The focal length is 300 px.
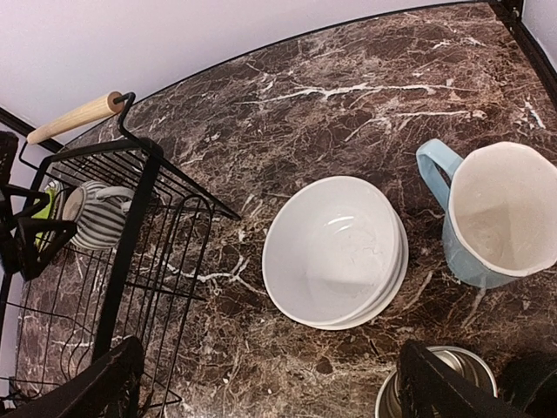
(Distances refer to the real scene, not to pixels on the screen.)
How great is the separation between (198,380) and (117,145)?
266 mm

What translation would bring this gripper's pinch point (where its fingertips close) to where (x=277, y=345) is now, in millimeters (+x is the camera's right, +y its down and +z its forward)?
(6, 81, 181)

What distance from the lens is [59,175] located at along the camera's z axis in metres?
0.679

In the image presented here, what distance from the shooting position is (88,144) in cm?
64.2

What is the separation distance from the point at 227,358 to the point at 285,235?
0.514 ft

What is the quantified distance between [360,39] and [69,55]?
56.8 centimetres

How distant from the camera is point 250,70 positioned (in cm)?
44.6

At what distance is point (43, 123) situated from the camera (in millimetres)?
679

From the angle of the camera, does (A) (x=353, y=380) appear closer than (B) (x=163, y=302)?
Yes

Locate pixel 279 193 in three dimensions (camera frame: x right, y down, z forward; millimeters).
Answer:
(10, -18, 336)

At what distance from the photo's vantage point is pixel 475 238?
0.715 feet

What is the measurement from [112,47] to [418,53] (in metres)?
0.535

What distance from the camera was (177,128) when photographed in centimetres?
47.2

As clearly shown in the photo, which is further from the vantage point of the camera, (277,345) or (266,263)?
(277,345)

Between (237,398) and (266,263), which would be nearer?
(266,263)

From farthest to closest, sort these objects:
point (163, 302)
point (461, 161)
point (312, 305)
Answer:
point (163, 302) → point (312, 305) → point (461, 161)

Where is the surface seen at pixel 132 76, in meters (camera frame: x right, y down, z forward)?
(-0.292, -0.283, 0.543)

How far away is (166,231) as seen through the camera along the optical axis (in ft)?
1.302

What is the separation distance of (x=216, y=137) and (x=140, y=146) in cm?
20.3

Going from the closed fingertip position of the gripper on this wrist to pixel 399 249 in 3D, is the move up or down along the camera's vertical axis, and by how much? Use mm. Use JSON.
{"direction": "up", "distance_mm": 25}

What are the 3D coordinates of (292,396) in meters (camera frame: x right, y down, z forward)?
(0.021, 0.179, 0.247)

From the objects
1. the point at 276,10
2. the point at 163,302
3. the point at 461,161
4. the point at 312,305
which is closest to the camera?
the point at 461,161

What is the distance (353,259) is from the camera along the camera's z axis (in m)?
0.232

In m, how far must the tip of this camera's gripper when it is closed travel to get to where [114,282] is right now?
0.148

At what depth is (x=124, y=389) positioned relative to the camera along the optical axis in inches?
3.05

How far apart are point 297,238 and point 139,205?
0.419 ft

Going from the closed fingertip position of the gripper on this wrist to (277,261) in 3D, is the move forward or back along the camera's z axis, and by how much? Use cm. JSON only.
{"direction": "forward", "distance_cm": 14.4}
